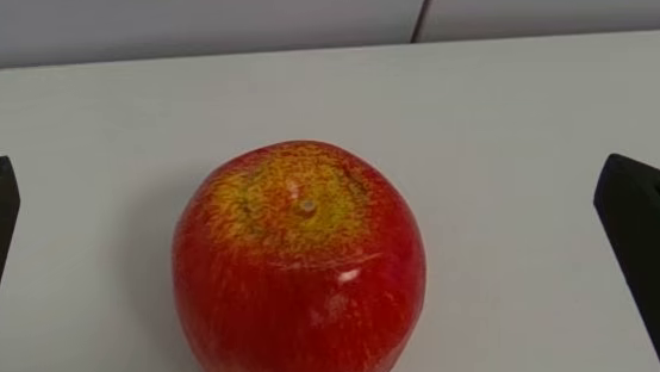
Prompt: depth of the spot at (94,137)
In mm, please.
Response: 302 millimeters

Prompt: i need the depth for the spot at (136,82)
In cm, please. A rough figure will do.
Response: 32 centimeters

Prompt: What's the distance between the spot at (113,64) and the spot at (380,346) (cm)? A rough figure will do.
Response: 18 centimeters

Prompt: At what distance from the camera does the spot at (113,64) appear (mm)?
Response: 323 millimeters

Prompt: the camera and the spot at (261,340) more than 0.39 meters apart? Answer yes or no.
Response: no

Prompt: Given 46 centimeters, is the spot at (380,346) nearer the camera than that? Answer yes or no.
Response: yes

